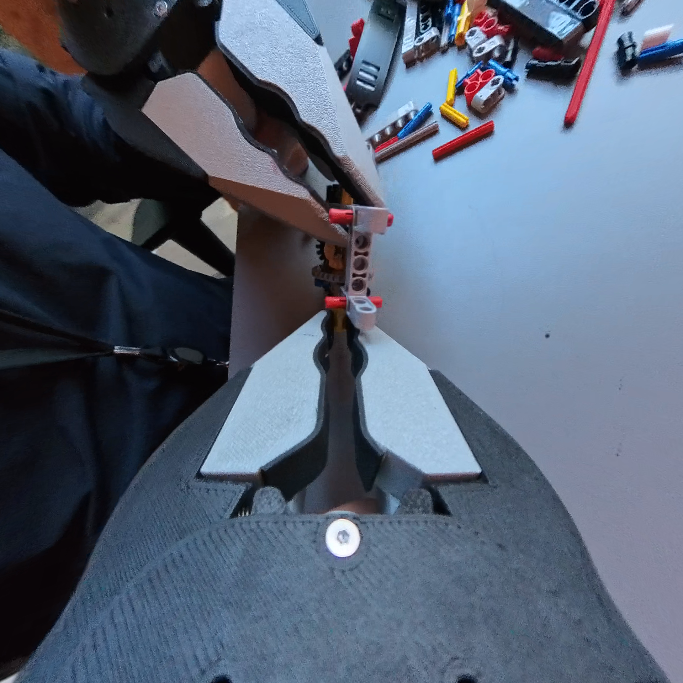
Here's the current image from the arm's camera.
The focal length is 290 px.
Need the closer of point (568, 110) and point (1, 375) to the camera.
Point (568, 110)
Is point (445, 238) less than 0.09m from the camera? (yes/no)
No
Compute the depth of point (480, 234) in camera coordinates. Roughly is fine.
About 0.14m
What's the distance to point (493, 506) from the camera position? Roughly is fine.
About 0.06m
What is the depth value of point (662, 14)? Roughly is fine.
About 0.12m
